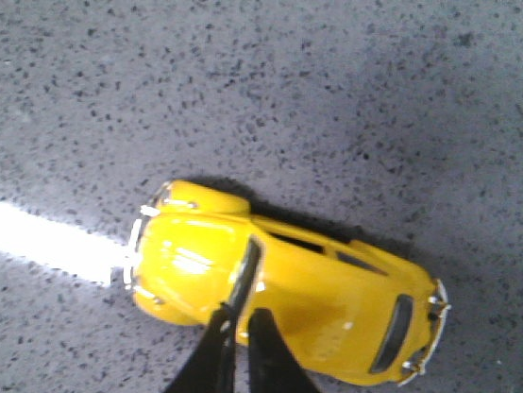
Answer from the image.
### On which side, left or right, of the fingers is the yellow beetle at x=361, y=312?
right

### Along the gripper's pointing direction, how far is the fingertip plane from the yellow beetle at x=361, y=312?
~19 mm

